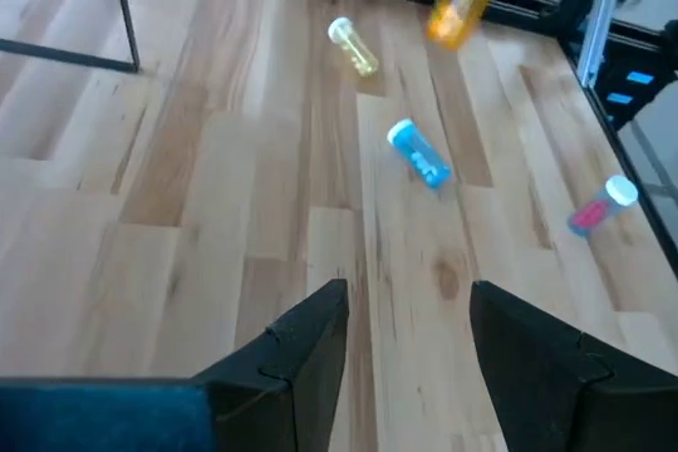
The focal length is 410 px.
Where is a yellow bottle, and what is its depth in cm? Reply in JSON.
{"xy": [344, 37], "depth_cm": 42.3}
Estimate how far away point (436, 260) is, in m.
0.327
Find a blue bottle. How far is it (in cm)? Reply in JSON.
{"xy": [406, 138], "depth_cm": 36.7}
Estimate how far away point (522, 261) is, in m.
0.353
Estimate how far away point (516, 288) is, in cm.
33.6
